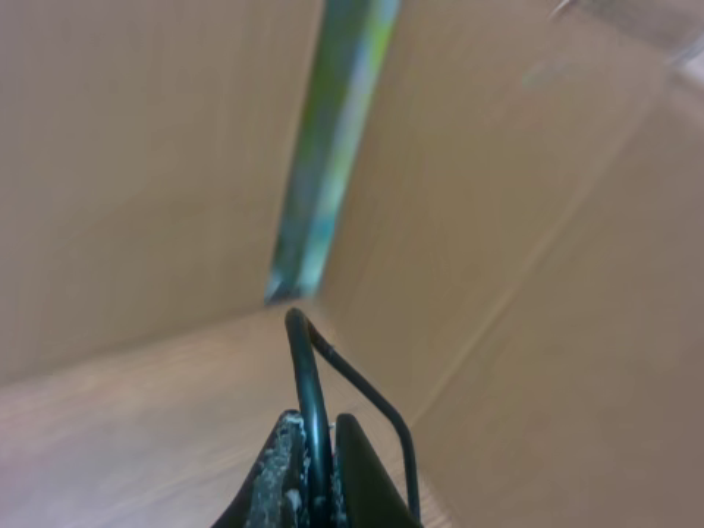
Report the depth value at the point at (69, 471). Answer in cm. 43.0 centimeters.
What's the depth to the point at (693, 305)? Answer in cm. 24.8 centimeters.
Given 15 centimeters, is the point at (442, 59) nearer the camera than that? No.
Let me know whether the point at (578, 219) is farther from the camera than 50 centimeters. No.
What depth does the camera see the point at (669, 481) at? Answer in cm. 28.4 centimeters.
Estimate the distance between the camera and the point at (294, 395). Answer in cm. 53.5 centimeters.
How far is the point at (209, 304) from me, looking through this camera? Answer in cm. 54.5 centimeters.
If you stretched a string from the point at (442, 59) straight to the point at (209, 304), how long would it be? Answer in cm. 36.3 centimeters.
